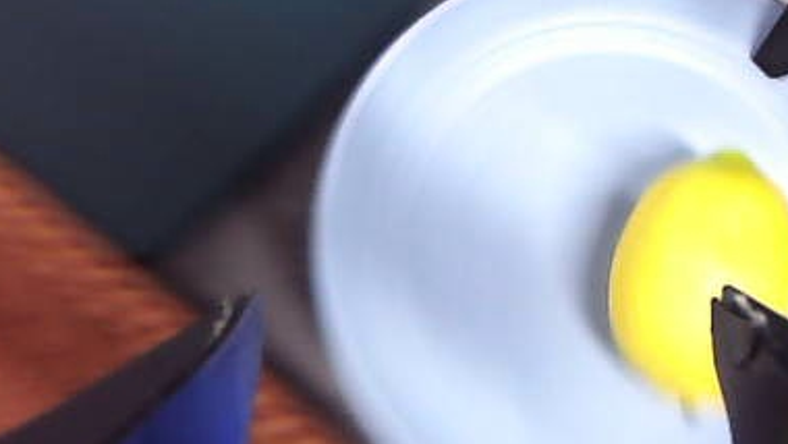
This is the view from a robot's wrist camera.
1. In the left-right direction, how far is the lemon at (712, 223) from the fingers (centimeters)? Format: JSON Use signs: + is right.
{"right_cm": 7.0}
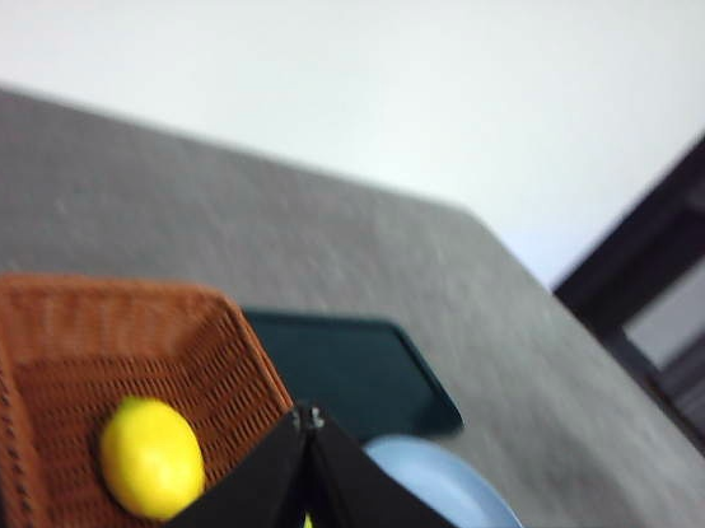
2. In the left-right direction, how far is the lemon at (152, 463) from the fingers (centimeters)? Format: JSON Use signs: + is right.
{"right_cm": -8.9}
